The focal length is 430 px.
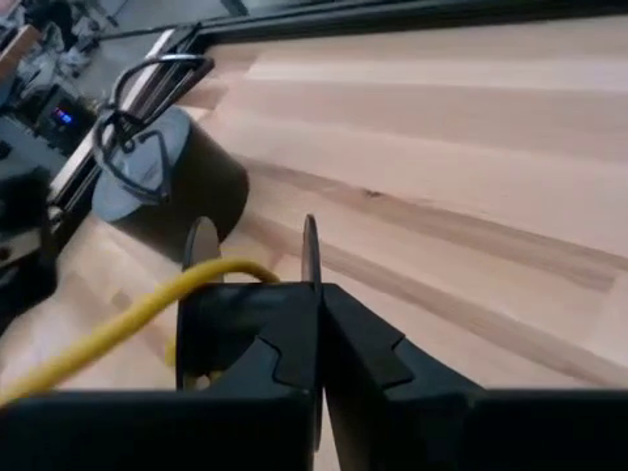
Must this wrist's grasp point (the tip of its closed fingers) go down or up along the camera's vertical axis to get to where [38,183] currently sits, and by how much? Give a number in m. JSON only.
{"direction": "up", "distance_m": 0.037}

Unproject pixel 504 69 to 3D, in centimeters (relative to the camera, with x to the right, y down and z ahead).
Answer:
(11.7, -10.3, 27.2)

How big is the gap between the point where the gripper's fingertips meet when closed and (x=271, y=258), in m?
0.191

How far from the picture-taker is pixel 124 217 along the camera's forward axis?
289 millimetres

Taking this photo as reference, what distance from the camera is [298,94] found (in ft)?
1.244

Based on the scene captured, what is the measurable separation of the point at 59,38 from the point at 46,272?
4.223 metres

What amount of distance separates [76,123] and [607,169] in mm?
2488

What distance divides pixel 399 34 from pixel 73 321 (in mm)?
393

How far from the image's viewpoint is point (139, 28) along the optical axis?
3.503m

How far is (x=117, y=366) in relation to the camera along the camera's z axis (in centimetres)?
33.0

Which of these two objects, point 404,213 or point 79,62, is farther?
point 79,62

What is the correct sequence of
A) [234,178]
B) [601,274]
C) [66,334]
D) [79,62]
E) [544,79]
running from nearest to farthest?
[601,274] → [544,79] → [234,178] → [66,334] → [79,62]

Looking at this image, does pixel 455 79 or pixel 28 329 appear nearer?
pixel 455 79

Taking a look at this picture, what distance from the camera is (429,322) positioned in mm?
219

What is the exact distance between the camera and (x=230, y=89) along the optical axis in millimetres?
452

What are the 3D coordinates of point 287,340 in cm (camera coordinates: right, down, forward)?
(-0.5, 1.8, 7.2)

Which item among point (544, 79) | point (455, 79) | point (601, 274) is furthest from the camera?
point (455, 79)

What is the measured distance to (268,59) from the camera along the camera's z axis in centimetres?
43.9

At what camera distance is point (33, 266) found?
0.162m

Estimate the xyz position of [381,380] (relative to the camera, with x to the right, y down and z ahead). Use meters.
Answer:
(0.010, 0.021, 0.062)

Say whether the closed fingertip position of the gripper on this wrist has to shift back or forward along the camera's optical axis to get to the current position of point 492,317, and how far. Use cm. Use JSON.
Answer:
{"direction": "forward", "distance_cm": 9.5}

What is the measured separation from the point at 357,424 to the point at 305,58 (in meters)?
0.384

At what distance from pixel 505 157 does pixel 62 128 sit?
94.14 inches

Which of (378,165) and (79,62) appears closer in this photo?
(378,165)

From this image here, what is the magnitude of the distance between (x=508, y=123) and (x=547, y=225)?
71mm

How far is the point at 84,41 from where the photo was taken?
3646mm

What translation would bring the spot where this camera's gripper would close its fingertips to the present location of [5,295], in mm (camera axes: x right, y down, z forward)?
(-121, 6, 44)
